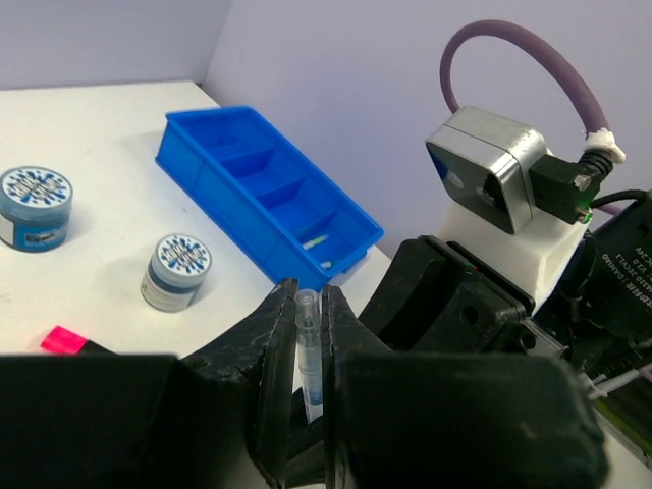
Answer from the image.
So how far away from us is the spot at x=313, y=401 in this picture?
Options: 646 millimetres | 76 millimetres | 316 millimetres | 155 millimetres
155 millimetres
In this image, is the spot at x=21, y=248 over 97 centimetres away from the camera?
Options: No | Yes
No
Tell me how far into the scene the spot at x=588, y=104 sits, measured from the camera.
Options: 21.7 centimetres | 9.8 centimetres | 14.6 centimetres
14.6 centimetres
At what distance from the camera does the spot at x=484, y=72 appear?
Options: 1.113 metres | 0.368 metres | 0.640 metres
0.640 metres
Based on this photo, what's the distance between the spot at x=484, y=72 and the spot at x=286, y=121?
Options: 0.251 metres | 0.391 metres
0.391 metres
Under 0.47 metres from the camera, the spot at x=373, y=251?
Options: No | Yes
No
